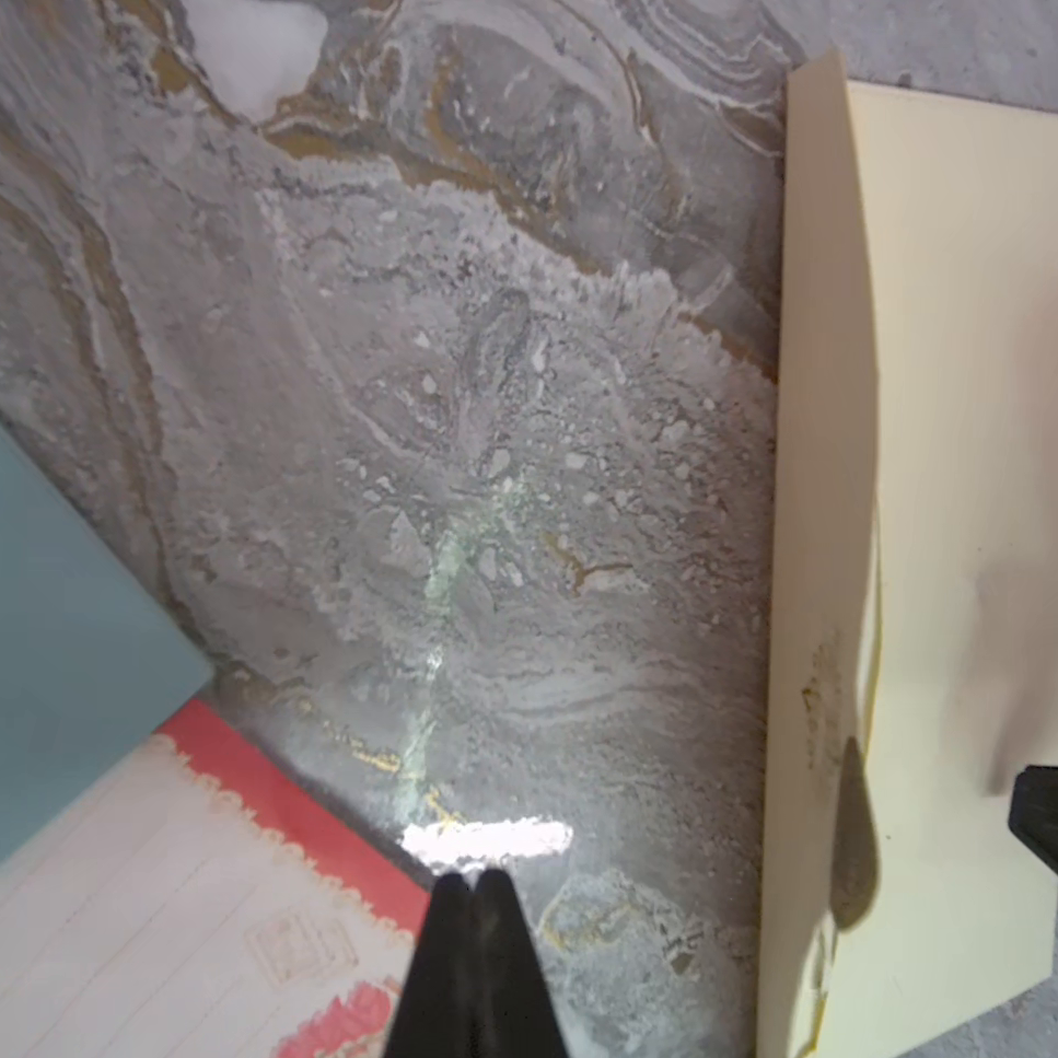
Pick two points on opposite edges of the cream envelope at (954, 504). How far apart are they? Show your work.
Physical span ≈ 22.4 cm
Edge pixels: (936, 1035), (969, 101)
Span in pixels = √((969 - 936)² + (1035 - 101)²) = 935 px
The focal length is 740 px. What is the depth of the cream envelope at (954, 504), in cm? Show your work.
Distance from the camera = focal length · physical span / span in pixels = 740 · 22.4 / 935 = 17.7 cm
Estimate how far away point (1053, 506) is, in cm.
19.1
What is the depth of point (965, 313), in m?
0.169
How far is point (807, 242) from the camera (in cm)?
14.2
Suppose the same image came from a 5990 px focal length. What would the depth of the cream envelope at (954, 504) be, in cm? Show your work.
Distance from the camera = focal length · physical span / span in pixels = 5990 · 22.4 / 935 = 143.5 cm
